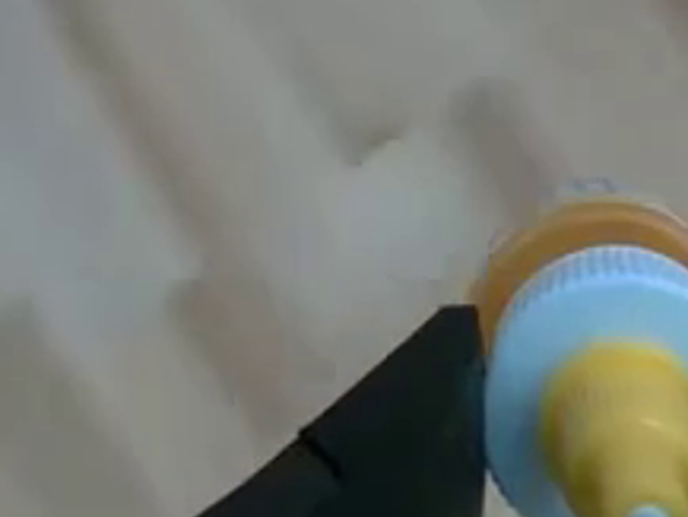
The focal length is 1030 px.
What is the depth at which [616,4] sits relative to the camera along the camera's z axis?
9.81 inches

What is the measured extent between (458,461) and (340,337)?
182mm

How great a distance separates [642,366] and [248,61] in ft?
0.639

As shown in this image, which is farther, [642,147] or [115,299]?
[115,299]

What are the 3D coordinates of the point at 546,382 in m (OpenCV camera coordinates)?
(0.019, 0.011, 0.095)

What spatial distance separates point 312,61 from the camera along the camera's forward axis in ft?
0.872

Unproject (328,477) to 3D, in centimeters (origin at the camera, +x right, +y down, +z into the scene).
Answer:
(-0.1, 1.4, 7.1)

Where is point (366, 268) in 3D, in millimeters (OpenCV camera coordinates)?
(6, 2, 265)

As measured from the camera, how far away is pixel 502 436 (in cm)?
9.7

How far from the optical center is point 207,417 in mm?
275

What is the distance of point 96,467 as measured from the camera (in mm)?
281

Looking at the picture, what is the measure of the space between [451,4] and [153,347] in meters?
0.115

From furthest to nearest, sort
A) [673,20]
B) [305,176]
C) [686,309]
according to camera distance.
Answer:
[305,176] > [673,20] > [686,309]

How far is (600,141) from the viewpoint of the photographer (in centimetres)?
25.1

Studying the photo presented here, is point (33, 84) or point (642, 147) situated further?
point (33, 84)

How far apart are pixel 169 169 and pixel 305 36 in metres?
0.048

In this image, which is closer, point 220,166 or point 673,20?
point 673,20

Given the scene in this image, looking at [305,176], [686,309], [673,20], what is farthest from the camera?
[305,176]

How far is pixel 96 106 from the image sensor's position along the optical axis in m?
0.278

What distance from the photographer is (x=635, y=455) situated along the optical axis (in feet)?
0.277

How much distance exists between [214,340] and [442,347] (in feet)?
0.601

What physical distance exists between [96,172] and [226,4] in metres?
0.054

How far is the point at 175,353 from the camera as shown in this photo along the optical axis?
0.276 meters
